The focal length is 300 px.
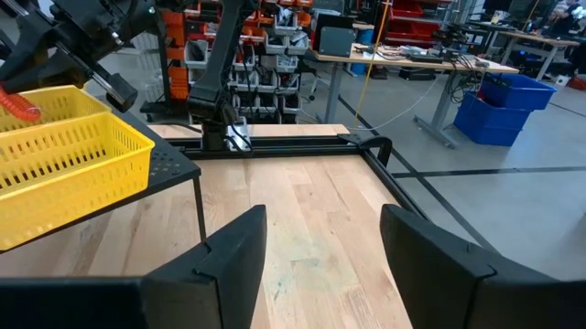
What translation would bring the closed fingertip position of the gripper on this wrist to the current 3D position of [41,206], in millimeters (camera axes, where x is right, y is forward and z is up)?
(-220, 132, -15)

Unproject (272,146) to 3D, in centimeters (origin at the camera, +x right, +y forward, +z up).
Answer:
(-5.4, 72.7, 4.8)

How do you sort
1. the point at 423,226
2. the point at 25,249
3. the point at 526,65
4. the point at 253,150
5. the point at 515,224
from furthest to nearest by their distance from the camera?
the point at 526,65 > the point at 515,224 > the point at 253,150 > the point at 25,249 > the point at 423,226

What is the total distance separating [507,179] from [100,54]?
9.356ft

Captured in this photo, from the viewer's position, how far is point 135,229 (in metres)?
0.478

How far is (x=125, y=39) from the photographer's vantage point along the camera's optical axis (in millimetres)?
373

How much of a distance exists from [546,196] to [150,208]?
275.7 centimetres

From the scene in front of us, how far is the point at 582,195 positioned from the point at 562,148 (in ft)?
3.253

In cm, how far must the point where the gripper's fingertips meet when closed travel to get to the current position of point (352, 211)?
47.4

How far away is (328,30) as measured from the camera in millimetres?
2092

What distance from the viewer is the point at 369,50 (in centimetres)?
243.3

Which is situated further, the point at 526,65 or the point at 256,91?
the point at 526,65

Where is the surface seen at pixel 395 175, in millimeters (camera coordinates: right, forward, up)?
(782, 2284, -69)

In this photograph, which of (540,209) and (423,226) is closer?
(423,226)

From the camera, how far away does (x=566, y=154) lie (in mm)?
2878

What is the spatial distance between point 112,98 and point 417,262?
0.397 meters

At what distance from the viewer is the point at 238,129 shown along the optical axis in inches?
29.06

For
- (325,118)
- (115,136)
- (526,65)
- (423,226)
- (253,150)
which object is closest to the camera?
(423,226)

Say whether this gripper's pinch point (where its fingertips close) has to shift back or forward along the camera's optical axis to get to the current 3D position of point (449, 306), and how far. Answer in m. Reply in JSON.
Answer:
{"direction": "back", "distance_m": 0.043}

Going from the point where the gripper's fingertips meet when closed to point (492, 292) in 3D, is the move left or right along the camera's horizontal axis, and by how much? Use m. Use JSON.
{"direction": "right", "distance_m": 0.026}

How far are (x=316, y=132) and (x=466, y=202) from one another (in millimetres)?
1720

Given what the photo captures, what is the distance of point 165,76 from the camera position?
8.161 ft

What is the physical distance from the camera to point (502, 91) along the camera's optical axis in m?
2.732

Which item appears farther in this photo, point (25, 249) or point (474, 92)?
point (474, 92)

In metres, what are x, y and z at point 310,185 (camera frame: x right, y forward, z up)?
(0.035, 0.629, -0.042)

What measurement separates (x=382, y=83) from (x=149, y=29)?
14.596 feet

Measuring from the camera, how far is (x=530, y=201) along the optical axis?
2138 mm
